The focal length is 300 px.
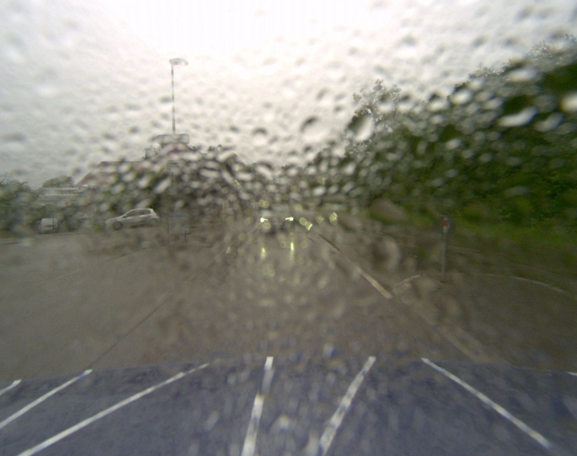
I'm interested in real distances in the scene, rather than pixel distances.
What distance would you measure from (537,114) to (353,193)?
86.9ft

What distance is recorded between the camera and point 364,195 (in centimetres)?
3077

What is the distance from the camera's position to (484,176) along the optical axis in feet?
44.6

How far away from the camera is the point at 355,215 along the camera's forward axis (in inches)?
1082

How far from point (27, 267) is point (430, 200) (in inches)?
718

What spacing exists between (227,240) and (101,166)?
95.6 feet

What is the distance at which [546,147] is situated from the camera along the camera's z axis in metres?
11.9

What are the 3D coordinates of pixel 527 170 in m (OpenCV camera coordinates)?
(9.07, -2.25, 12.02)

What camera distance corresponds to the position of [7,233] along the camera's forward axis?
19.9m

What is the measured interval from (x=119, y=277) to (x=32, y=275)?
2.32 metres

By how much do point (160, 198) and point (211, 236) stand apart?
14.3 metres

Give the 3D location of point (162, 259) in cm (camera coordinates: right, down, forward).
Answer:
(-373, 92, 879)

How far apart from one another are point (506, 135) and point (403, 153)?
8138mm

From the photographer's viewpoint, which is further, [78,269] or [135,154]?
[135,154]

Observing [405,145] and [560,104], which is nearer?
[560,104]

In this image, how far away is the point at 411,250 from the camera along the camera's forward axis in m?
9.78

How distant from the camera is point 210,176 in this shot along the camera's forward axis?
2706 cm

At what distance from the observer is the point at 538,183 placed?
11193 millimetres

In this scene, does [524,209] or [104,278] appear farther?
[524,209]

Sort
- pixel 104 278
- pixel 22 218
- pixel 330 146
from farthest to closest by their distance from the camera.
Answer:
pixel 330 146, pixel 22 218, pixel 104 278

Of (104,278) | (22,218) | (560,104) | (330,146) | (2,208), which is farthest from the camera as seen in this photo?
(330,146)

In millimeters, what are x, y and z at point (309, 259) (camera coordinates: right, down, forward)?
(540, 859, 8485)

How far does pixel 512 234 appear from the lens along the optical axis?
1070 centimetres
